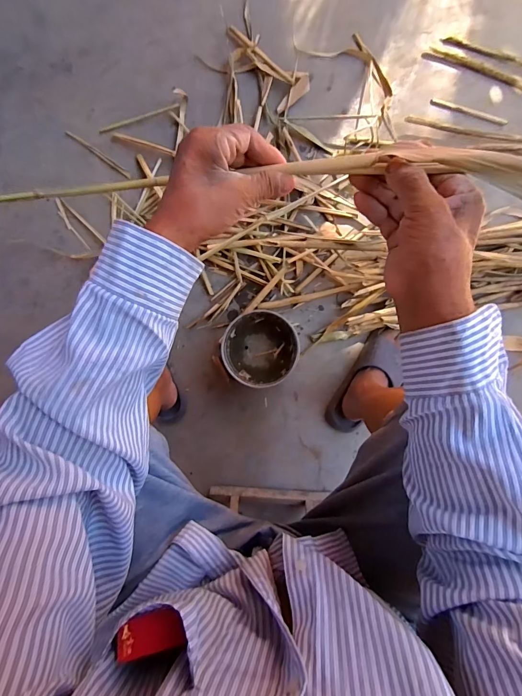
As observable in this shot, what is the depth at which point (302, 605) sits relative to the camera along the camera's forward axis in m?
0.29

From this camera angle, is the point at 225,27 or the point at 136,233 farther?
the point at 225,27

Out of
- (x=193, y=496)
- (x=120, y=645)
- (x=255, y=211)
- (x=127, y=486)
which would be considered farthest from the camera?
(x=255, y=211)

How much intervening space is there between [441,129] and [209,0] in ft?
1.96

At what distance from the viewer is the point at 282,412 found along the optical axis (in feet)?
2.71

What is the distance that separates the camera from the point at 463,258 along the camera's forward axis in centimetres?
25.9

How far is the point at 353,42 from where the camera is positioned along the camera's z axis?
804 mm

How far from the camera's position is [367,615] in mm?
259

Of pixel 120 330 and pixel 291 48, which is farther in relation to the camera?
pixel 291 48

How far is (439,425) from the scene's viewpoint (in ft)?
0.95

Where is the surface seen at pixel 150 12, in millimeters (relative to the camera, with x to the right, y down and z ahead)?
(-255, -772, 817)

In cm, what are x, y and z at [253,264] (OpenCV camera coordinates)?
(-1.7, -19.0, 81.1)

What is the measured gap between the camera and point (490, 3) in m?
0.81

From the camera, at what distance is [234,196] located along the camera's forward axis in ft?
0.94

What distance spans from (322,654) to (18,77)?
3.830 feet

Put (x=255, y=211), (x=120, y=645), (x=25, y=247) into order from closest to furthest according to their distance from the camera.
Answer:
(x=120, y=645) < (x=255, y=211) < (x=25, y=247)

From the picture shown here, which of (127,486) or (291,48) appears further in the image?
(291,48)

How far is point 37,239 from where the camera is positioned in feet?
2.73

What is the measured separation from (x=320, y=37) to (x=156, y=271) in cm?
85.5

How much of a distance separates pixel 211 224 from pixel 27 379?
0.19 meters

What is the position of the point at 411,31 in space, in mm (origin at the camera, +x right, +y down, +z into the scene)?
(339, -715, 802)

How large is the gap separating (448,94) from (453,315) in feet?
2.65

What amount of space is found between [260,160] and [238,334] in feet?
1.62
